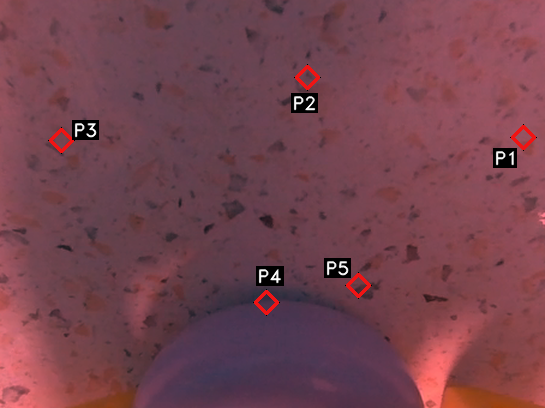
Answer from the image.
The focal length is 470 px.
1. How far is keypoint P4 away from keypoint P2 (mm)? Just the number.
36
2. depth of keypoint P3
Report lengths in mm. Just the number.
71
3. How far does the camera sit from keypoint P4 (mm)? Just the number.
78
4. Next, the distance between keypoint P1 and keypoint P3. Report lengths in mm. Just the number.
68
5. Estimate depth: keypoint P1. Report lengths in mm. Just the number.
68
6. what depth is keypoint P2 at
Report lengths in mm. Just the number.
66
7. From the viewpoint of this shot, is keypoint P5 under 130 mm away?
Yes.
